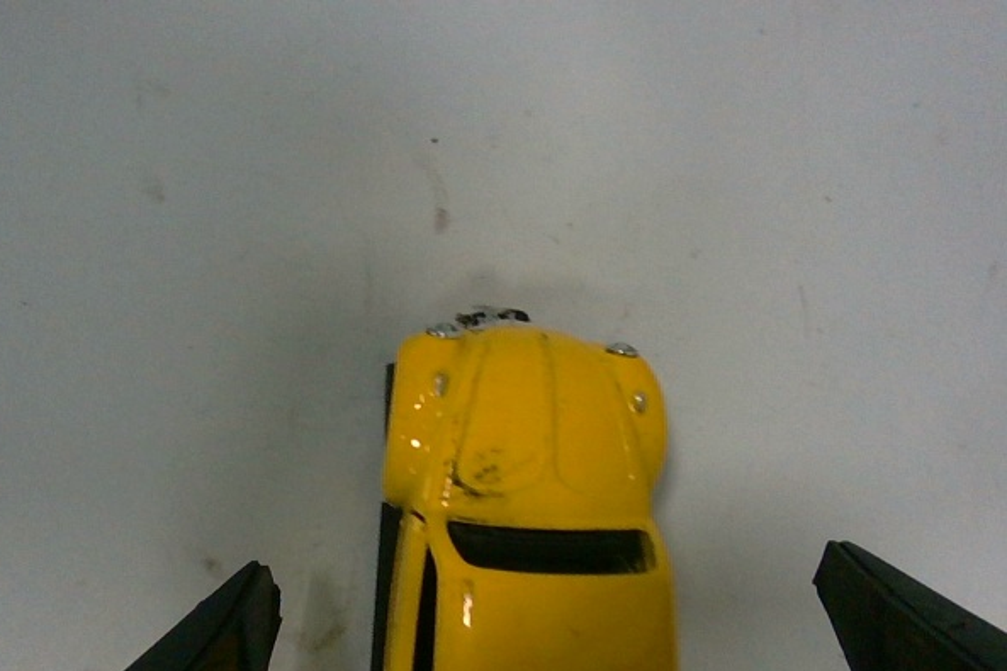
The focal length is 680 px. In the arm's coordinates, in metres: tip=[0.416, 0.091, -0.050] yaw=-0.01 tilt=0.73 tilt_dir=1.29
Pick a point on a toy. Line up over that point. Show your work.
Toy: at (523, 614)
Where the gripper would land: (517, 567)
Offset right in the picture ≈ -0.002 m
Offset up in the picture ≈ -0.006 m
Picture right, in the arm's axes = (cos(yaw), sin(yaw)) = (cos(-0.01), sin(-0.01)) = (1.000, -0.010)
Picture up, in the arm's axes = (-sin(yaw), cos(yaw)) = (0.010, 1.000)
Move = offset right · picture right + offset up · picture up = -0.002 · (1.000, -0.010) + (-0.006) · (0.010, 1.000) = (-0.002, -0.006) m
Target = tip + move = (0.416, 0.091) + (-0.002, -0.006) = (0.414, 0.085) m
Distance to move = √((-0.002)² + (-0.006)²) = 0.006 m
Lined up to begin with (within 0.02 m)? 0.006 < 0.02, so yes
